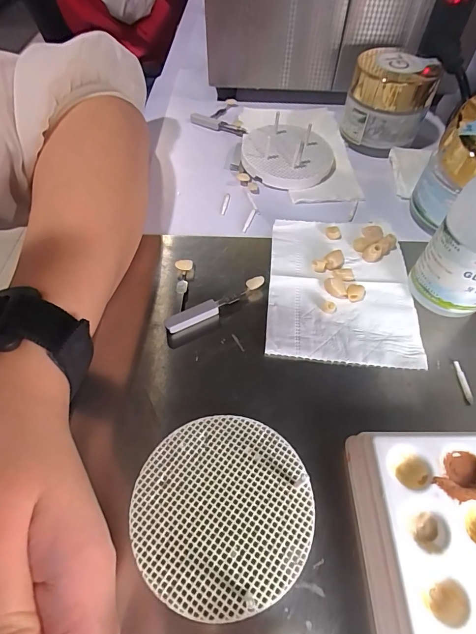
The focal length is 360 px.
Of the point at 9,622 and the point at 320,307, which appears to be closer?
the point at 9,622

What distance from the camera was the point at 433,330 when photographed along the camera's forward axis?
21.6cm

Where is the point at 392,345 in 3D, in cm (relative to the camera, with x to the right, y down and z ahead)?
(9.0, 1.6, 20.7)

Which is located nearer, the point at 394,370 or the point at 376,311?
the point at 394,370

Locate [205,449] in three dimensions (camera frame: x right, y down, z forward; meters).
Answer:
(-0.015, 0.063, 0.167)

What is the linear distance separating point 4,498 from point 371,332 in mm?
189

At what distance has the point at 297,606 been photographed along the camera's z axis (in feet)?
0.467

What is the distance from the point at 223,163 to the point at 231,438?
0.789 ft

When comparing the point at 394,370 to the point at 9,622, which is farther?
the point at 394,370

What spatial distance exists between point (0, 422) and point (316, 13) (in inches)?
19.07

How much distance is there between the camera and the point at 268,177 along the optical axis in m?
0.289

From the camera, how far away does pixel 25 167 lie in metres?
0.232

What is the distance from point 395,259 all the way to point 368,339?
2.98 inches

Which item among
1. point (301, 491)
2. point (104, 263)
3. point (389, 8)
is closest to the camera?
point (301, 491)

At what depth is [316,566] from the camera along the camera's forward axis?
5.87 inches

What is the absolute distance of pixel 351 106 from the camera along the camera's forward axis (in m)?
0.312

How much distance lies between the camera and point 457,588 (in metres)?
0.129

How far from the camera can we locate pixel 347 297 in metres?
0.225

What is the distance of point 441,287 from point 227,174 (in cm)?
19.4

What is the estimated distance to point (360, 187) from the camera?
29.8cm

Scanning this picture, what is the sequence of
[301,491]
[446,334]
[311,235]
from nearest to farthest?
[301,491] < [446,334] < [311,235]

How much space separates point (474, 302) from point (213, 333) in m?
0.151

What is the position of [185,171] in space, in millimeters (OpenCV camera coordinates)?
(-46, -127, 310)
